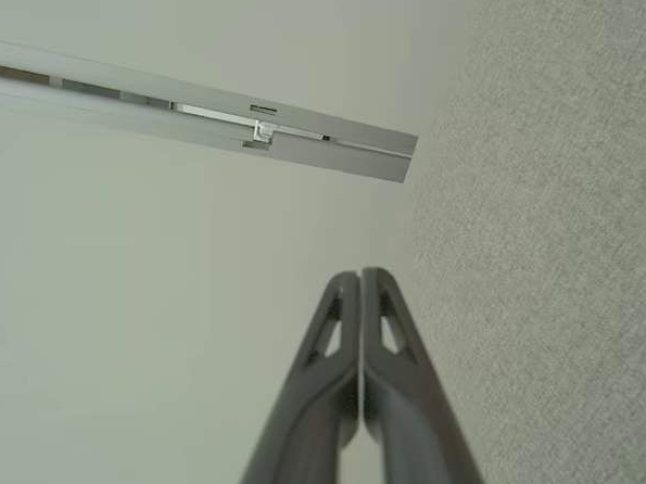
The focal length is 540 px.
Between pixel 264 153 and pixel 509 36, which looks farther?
pixel 264 153

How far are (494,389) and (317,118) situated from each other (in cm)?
55.0

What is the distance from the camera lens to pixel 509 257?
0.255m

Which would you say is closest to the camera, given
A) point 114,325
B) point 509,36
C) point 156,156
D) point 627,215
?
point 627,215

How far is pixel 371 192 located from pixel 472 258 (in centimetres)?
51.1

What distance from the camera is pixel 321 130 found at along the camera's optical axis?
746mm

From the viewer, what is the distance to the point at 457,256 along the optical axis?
30.7 cm

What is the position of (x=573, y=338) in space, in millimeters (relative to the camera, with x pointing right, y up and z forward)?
(97, -38, 204)

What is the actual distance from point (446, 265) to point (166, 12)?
0.518 metres

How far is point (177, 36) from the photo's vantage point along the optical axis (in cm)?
66.9

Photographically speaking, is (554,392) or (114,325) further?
(114,325)

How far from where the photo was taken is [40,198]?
74.6 centimetres

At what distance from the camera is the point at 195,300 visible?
0.860m

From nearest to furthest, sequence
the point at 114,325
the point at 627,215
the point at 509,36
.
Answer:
the point at 627,215 < the point at 509,36 < the point at 114,325

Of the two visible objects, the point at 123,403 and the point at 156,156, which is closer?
the point at 156,156

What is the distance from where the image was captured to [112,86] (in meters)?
0.688

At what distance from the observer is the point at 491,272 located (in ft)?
0.879

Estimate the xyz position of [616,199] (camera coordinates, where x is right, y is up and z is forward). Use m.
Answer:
(0.109, 0.016, 0.196)

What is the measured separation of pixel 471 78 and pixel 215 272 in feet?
1.908

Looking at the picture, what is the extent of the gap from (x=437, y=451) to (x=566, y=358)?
0.165 meters

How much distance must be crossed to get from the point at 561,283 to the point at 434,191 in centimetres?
15.6

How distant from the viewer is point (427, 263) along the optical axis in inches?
13.74

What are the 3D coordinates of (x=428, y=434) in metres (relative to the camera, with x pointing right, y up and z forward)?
(0.013, -0.024, 0.066)
